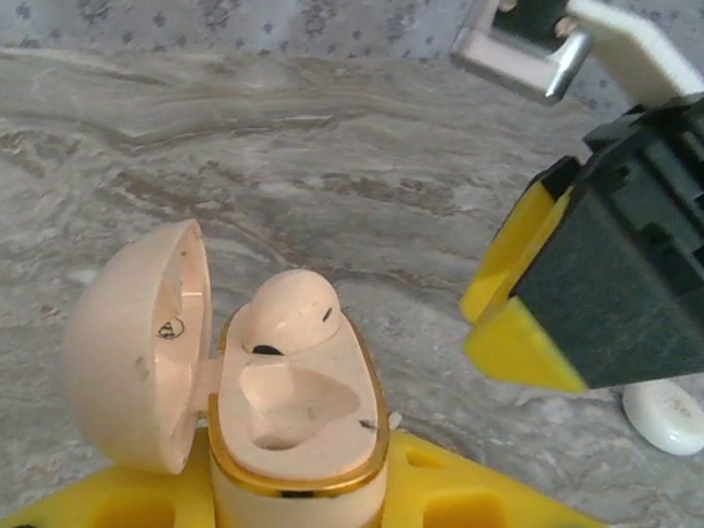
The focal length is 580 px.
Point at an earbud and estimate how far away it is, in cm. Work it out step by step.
Position in the image: (296, 314)
Edge pixels: (249, 311), (340, 311)
Size in the image = 340 - 249 = 91 px
True size ≈ 1.5 cm
Distance from the camera = focal length × true size / size in the image = 580 × 1.5 / 91 = 9.6 cm
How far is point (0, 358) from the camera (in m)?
0.263
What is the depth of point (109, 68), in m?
0.472
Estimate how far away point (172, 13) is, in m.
0.530
